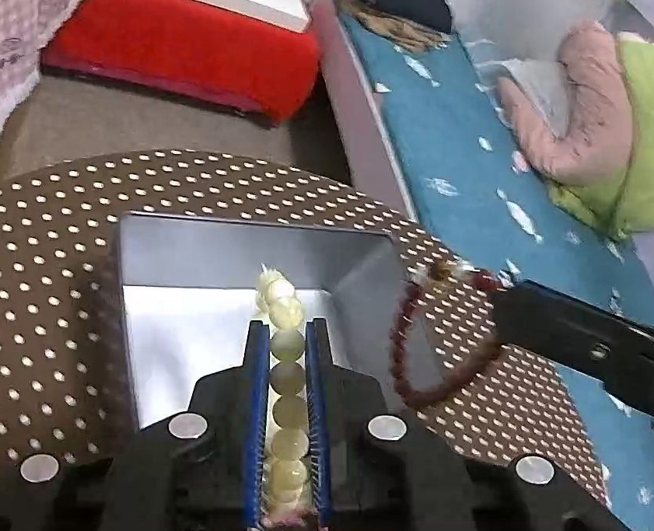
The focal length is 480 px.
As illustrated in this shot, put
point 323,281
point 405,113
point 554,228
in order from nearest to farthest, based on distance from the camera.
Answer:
point 323,281
point 405,113
point 554,228

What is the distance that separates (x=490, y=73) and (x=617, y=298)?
0.874 meters

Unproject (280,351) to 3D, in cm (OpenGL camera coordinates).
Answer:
(-1.2, -2.3, -12.5)

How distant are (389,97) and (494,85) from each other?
0.629m

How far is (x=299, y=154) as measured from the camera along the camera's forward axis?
1499mm

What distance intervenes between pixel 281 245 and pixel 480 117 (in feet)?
4.283

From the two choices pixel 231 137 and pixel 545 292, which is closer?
pixel 545 292

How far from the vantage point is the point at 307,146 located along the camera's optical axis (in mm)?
1542

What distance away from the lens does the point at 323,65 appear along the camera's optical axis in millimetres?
1344

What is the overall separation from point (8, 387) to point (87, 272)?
0.075 meters

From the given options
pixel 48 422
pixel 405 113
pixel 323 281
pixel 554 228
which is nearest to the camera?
pixel 48 422

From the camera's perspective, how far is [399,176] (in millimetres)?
1003

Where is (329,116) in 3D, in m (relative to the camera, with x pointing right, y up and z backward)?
(0.012, 0.534, -1.672)

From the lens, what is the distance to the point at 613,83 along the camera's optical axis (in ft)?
3.964

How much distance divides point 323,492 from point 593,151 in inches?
56.82

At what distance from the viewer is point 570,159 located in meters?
1.278

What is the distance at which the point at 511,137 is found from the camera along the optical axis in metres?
1.432

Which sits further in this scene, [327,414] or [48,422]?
[48,422]

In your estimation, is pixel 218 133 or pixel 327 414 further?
pixel 218 133

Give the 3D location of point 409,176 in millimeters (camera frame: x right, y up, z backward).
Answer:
(176, 185, -997)

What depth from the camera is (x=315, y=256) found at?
0.834 feet

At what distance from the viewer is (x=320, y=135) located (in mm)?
1602

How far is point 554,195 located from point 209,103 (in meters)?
1.107
